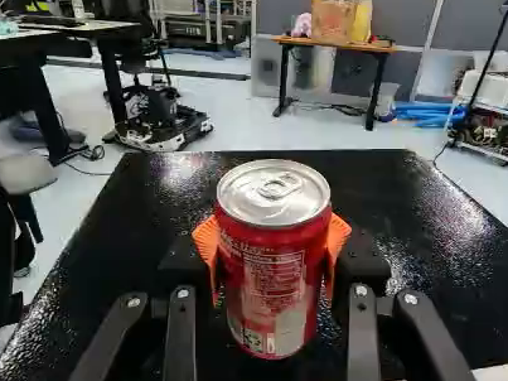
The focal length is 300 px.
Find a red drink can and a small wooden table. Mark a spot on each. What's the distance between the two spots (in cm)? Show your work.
Red drink can: at (269, 276), depth ≈ 14.7 cm
Small wooden table: at (343, 46), depth ≈ 229.7 cm
Gap across the image ≈ 112.7 cm
Depth gap = 229.7 - 14.7 = 215.0 cm
Straight-line distance = √(gap across the image² + depth gap²) = √(112.7² + 215.0²) = 242.7 cm
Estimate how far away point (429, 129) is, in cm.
292.2
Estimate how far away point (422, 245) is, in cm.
30.8
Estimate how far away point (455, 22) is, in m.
2.624
